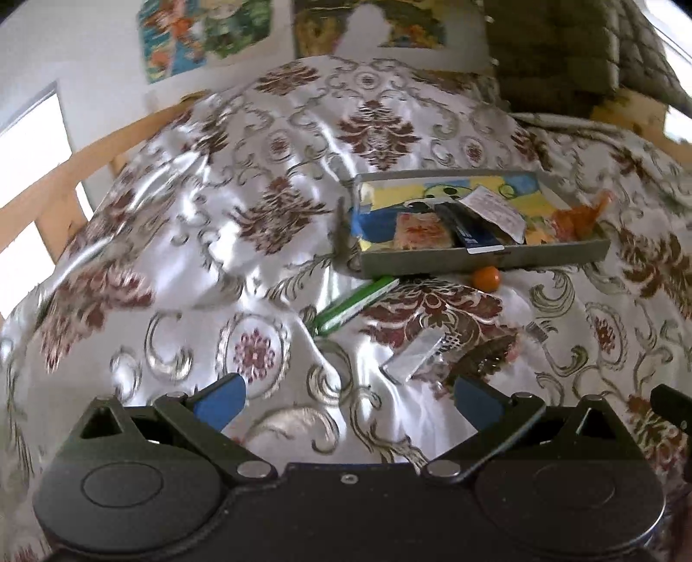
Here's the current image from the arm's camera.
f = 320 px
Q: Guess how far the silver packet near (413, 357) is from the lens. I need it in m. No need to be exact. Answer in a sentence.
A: In this image, the depth of the silver packet near (413, 357) is roughly 0.28 metres.
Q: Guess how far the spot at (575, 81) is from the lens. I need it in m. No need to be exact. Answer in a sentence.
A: In this image, the depth of the spot at (575, 81) is roughly 0.48 metres.
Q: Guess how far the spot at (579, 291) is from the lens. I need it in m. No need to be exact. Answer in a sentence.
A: In this image, the depth of the spot at (579, 291) is roughly 0.30 metres.
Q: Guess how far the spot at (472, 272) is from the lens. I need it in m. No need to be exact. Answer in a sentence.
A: In this image, the depth of the spot at (472, 272) is roughly 0.37 metres.
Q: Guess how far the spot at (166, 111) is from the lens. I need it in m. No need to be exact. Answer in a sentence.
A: In this image, the depth of the spot at (166, 111) is roughly 0.69 metres.
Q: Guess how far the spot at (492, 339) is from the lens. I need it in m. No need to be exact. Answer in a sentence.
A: In this image, the depth of the spot at (492, 339) is roughly 0.29 metres.
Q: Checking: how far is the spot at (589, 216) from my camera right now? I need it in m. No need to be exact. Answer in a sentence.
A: The depth of the spot at (589, 216) is 0.36 metres.
